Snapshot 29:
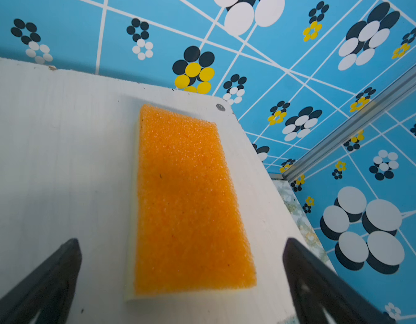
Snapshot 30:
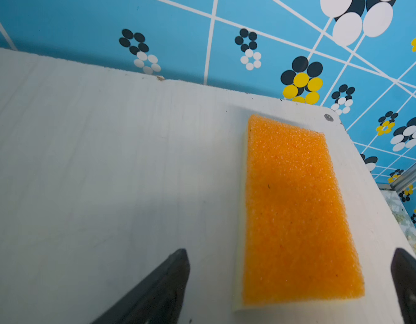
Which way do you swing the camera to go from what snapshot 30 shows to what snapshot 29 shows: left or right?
right

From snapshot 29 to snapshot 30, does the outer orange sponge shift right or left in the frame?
right

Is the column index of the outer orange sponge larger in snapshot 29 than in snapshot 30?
no

